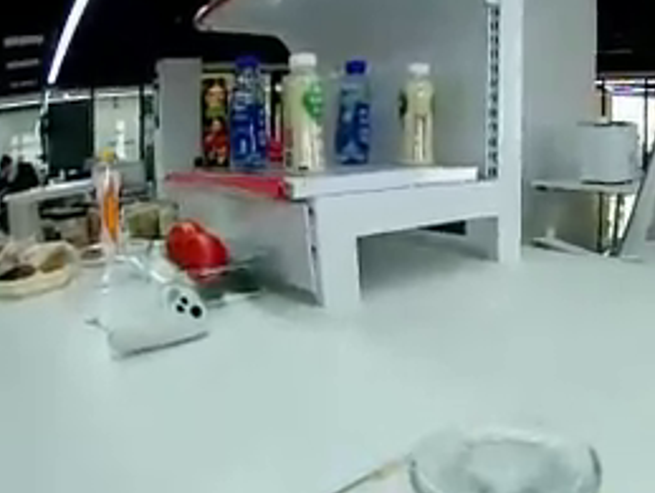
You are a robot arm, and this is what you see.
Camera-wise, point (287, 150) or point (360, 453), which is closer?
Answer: Point (360, 453) is nearer the lens.
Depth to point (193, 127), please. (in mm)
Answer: 7817 millimeters from the camera.
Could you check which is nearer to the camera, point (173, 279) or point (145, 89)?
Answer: Point (173, 279) is nearer.
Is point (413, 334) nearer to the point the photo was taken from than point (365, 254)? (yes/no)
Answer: Yes.
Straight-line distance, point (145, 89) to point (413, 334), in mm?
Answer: Looks like 7584 millimeters.
